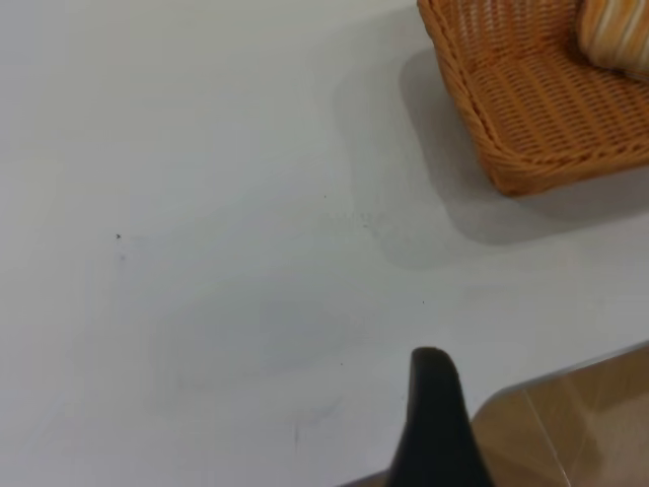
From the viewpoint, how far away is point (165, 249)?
47.4 centimetres

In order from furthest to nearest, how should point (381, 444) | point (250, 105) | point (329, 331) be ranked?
1. point (250, 105)
2. point (329, 331)
3. point (381, 444)

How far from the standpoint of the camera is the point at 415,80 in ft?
1.787

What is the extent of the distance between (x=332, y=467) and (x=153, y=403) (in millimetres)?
127

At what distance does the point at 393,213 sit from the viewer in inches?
18.96

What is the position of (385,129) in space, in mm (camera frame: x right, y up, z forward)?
(46, 102, 521)

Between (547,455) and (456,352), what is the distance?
941 millimetres

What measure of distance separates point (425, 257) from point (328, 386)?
0.396 ft

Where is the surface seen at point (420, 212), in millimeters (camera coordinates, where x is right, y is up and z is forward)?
(69, 30, 481)

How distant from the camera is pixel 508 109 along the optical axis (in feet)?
1.678

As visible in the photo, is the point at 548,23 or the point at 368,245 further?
the point at 548,23

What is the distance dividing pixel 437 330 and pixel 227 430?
15.8 cm

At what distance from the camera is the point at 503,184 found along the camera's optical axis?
0.453 meters

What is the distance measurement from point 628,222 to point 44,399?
17.25 inches

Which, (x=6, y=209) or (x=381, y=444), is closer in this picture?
(x=381, y=444)

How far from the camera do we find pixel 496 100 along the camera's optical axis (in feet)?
1.691

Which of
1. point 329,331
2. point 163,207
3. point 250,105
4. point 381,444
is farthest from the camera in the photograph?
point 250,105

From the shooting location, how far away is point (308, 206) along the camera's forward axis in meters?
0.487

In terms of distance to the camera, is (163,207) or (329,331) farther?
(163,207)

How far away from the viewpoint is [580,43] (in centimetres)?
51.6

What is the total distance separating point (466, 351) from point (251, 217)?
191 mm

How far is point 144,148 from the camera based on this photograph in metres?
0.519

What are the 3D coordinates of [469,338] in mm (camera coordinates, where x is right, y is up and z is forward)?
(96, -61, 433)
